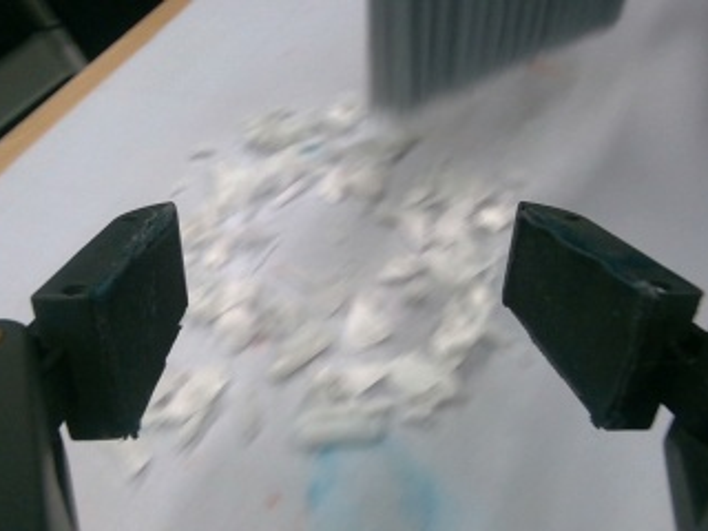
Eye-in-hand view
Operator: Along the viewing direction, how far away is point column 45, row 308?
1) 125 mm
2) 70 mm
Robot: 2
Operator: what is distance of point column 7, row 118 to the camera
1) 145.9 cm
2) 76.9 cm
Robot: 1
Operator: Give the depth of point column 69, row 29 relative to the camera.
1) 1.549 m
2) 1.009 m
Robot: 1
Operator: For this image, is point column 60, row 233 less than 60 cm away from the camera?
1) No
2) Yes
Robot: 2
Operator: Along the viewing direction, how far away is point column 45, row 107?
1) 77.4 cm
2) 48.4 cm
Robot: 2
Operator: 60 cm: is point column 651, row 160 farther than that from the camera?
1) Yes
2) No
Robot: 2
